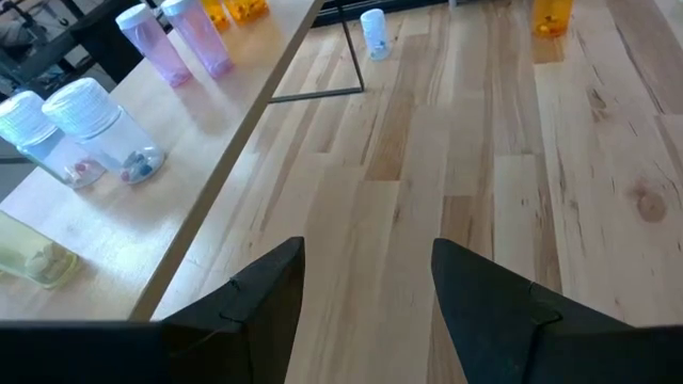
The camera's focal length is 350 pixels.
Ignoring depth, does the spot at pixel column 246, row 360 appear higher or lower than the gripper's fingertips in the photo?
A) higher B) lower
B)
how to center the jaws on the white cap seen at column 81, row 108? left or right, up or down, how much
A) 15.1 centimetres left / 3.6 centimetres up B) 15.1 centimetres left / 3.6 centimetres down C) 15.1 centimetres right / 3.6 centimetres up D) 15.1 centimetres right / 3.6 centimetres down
A)
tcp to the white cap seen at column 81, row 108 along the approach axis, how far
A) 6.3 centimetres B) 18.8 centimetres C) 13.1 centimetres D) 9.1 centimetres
D)
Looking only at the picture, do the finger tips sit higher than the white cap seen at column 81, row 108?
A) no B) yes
A)
